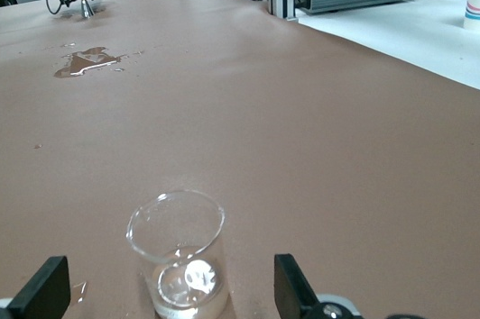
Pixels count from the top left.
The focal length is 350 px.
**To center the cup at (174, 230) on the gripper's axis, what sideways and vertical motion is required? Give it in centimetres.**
left: 0.4 cm, then down: 2.1 cm

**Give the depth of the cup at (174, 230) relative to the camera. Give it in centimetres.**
25.2 cm

